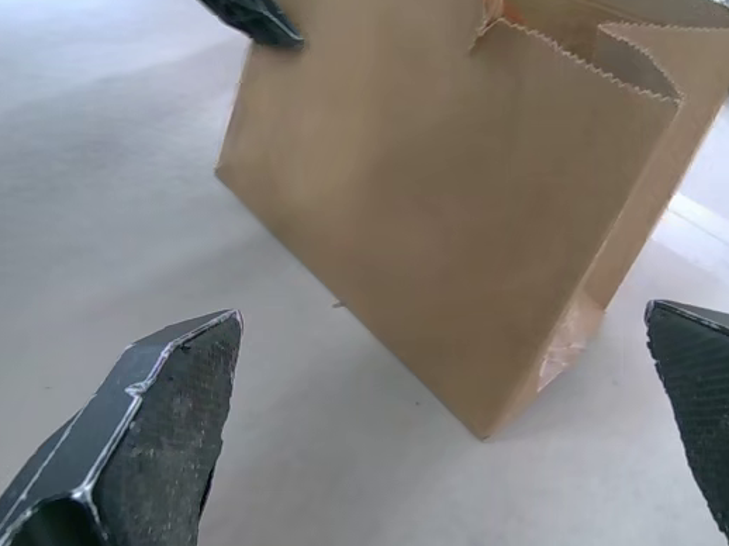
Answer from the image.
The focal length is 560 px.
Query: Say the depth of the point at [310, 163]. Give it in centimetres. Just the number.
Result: 25.1
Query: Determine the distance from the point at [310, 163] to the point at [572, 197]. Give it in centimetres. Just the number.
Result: 12.7
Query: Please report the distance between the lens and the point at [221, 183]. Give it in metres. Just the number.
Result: 0.311
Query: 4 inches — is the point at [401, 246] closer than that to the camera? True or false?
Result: False.
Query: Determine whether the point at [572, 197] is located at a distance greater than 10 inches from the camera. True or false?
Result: False.
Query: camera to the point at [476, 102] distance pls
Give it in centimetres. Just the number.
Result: 17.8
